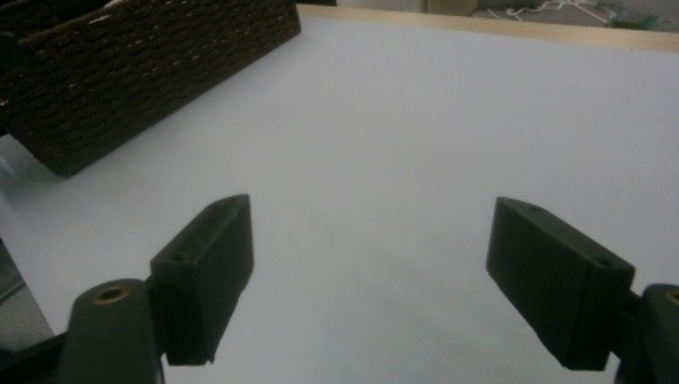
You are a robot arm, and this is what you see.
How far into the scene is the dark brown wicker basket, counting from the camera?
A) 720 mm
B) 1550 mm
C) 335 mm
C
